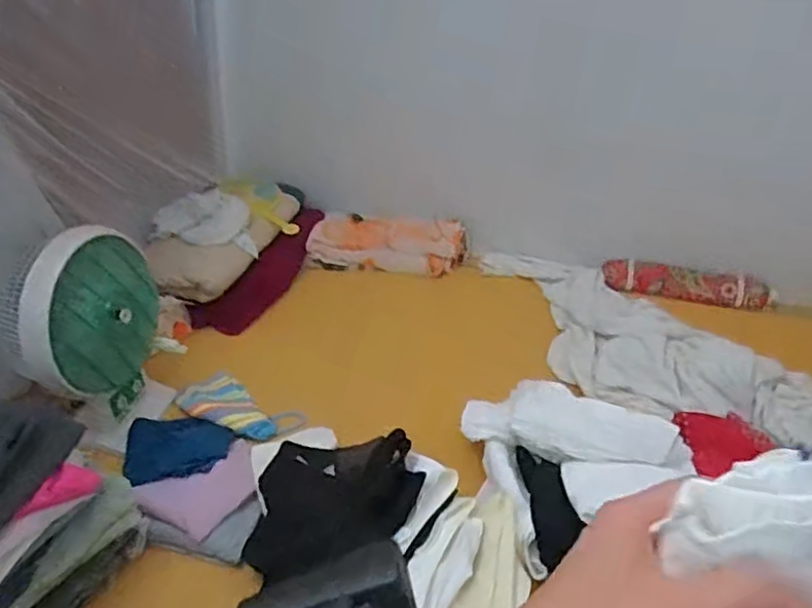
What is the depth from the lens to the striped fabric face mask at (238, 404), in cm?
133.1
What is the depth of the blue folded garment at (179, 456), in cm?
121.1
